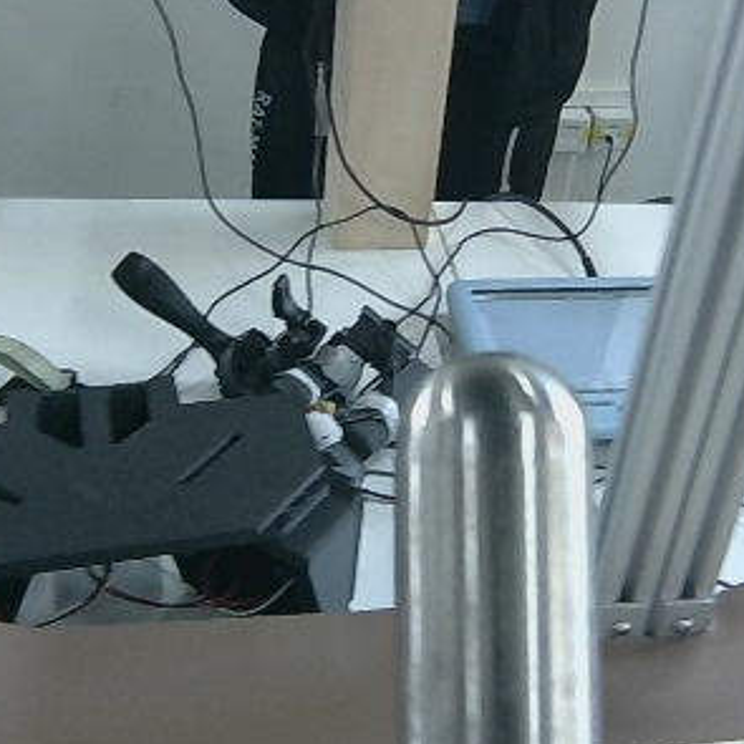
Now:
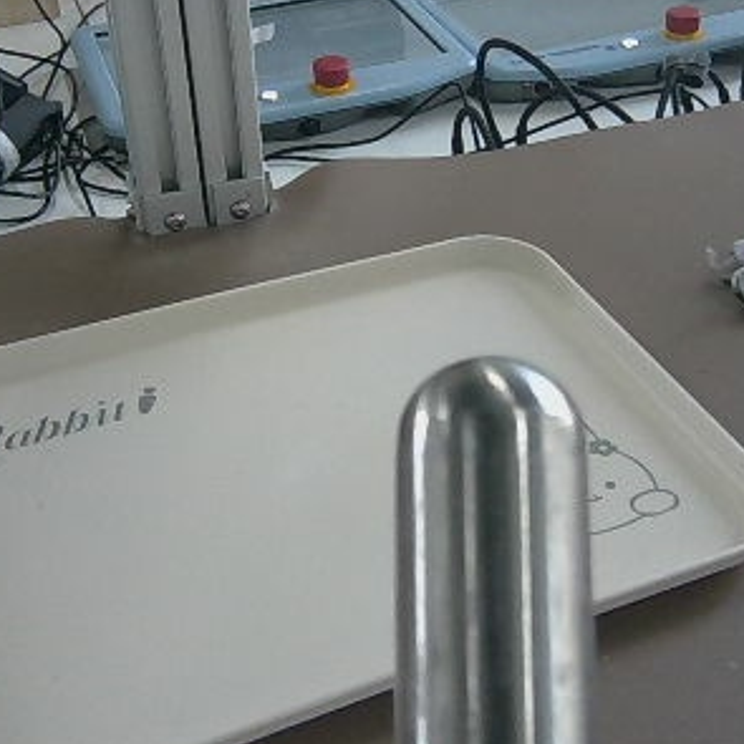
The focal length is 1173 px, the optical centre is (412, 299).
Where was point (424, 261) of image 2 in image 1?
out of view
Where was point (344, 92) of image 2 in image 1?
hidden
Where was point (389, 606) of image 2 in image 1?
out of view
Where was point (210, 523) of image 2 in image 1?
out of view
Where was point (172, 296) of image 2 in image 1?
[619, 723]
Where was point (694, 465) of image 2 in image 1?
out of view
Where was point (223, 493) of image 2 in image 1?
out of view
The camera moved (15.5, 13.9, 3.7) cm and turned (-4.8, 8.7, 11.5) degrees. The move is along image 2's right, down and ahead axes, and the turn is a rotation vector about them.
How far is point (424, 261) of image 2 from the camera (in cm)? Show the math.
Same point in image 1: out of view, so can't triangulate
Estimated depth ≈ 55.3 cm
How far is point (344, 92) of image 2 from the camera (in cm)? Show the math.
Same point in image 1: hidden, so can't triangulate
Estimated depth ≈ 90.1 cm
